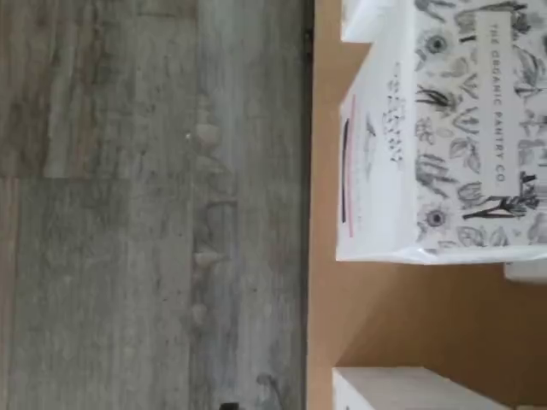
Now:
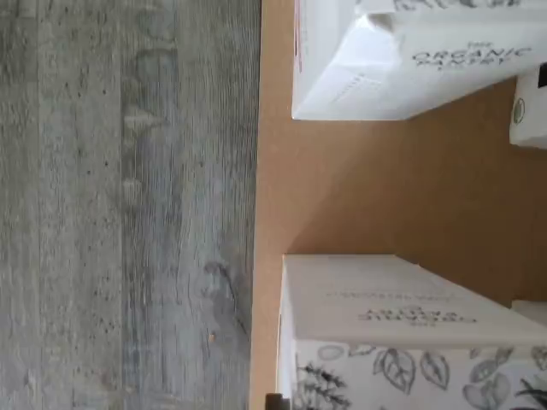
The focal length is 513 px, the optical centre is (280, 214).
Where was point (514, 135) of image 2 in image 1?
[507, 271]
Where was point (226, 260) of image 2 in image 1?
[275, 372]
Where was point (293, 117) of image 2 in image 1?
[336, 260]
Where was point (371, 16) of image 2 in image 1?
[425, 249]
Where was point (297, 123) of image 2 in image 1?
[339, 264]
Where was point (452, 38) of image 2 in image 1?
[470, 256]
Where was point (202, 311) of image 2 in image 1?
out of view
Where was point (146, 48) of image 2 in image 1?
[214, 201]
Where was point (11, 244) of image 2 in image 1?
[98, 362]
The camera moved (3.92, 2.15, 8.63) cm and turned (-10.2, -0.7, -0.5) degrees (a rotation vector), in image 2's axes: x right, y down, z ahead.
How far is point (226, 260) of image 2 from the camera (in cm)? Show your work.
Match in image 1: (275, 372)
Lens distortion: small
With the camera's turn undone = (275, 372) rotated by (10.2, 0.7, 0.5) degrees = (280, 276)
Shift in x = 280 - 226 = 54 px
Pixels from centre = 280 - 280 = 0 px
Depth = (focal length · move right - pixels from centre · move ahead) / shift = (513 · 3.92 - 0 · 8.63) / 54 = (2010.96 - 0) / 54 = 2010.96 / 54 = 37.2 cm
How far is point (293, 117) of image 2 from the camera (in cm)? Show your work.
Match in image 1: (336, 260)
Lens distortion: small
With the camera's turn undone = (336, 260) rotated by (10.2, 0.7, 0.5) degrees = (342, 169)
Shift in y = 169 - 117 = 52 px
Pixels from centre = 169 - 214 = -45 px
Depth = (focal length · move down - pixels from centre · move ahead) / shift = (513 · 2.15 - (-45) · 8.63) / 52 = (1102.95 - (-388.35)) / 52 = 1491.3 / 52 = 28.7 cm
